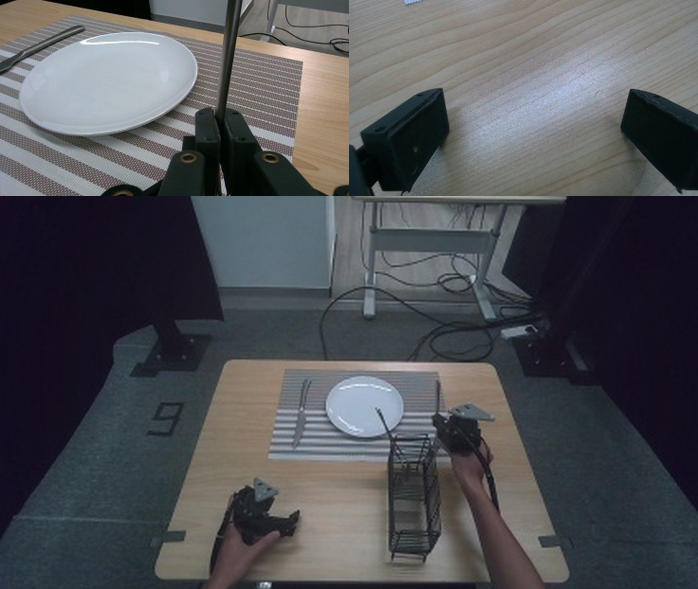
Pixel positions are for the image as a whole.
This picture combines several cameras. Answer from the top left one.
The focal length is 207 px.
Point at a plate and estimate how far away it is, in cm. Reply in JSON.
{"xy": [109, 79], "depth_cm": 26.3}
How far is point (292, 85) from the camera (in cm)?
26.0
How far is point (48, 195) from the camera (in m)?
0.163
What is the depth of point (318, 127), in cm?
21.3
